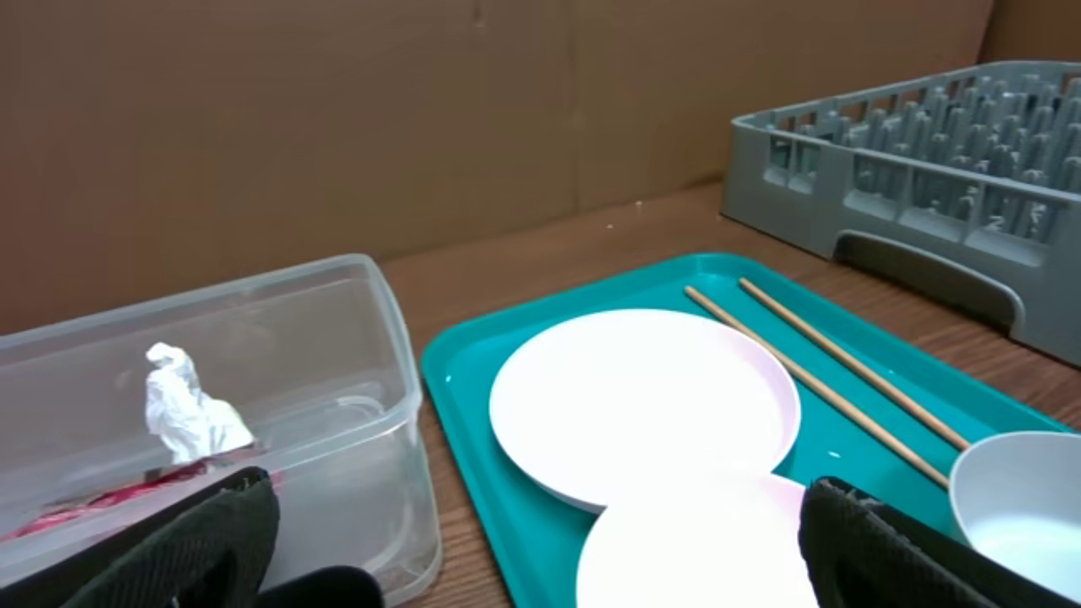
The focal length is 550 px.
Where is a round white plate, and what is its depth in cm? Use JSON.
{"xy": [639, 390], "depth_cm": 36.6}
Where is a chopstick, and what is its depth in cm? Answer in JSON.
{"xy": [816, 385], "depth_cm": 34.9}
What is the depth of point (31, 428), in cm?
32.5
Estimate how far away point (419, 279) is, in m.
0.560
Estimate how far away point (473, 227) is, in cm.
62.8
